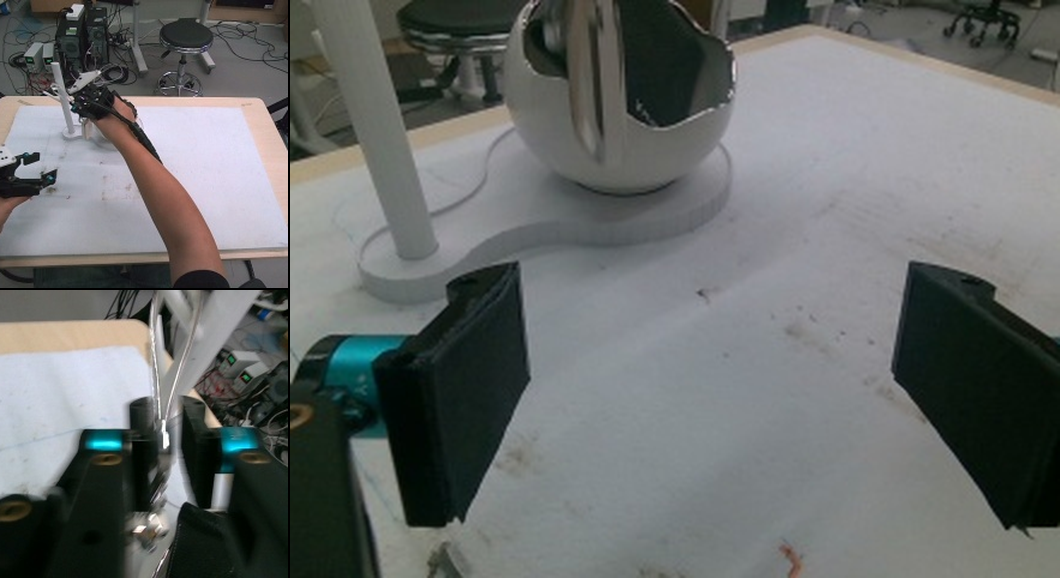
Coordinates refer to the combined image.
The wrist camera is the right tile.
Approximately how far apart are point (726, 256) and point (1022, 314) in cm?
16.5

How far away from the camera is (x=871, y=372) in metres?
0.246

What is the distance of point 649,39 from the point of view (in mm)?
298

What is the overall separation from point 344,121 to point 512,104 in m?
1.867

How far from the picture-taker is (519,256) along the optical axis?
0.961 feet

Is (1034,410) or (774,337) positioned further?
(774,337)

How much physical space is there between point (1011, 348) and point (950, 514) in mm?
152

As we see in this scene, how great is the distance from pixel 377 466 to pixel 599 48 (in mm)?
192

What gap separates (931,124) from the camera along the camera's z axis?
483 mm

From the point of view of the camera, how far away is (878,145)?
0.439m

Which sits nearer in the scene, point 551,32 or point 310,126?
point 551,32

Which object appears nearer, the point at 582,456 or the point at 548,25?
the point at 582,456

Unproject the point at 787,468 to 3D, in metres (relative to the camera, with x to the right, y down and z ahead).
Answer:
(0.044, 0.070, 0.205)

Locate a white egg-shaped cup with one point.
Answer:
(618,102)

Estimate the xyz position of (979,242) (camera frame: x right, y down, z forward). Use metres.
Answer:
(0.197, -0.030, 0.340)

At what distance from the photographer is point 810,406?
229 mm

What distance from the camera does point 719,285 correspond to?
0.287 metres

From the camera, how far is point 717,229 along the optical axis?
32.7 cm
